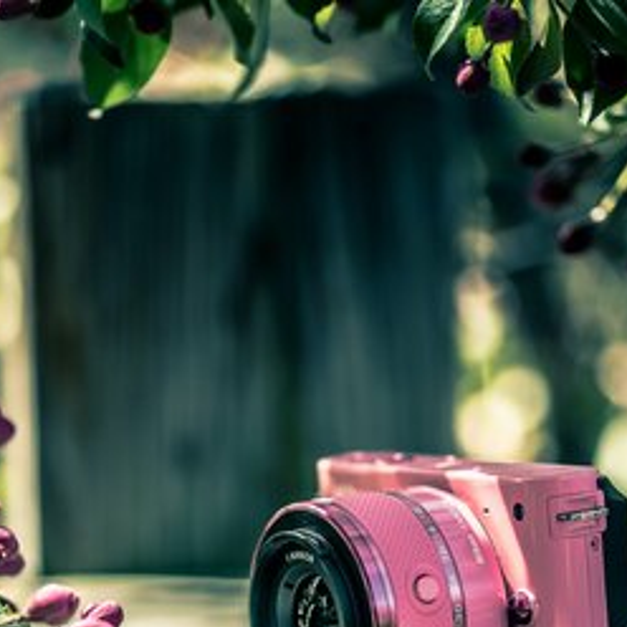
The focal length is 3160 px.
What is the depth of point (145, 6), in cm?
74.2
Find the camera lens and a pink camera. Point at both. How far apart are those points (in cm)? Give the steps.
Camera lens: pixel (377, 613), depth ≈ 73.9 cm
Pink camera: pixel (446, 600), depth ≈ 75.0 cm
Difference in the image plane ≈ 1.7 cm
Depth difference = 75.0 - 73.9 = 1.1 cm
Distance = √(difference in the image plane² + depth difference²) = √(1.7² + 1.1²) = 2.0 cm
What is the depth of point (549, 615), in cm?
75.7
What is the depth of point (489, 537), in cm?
76.6
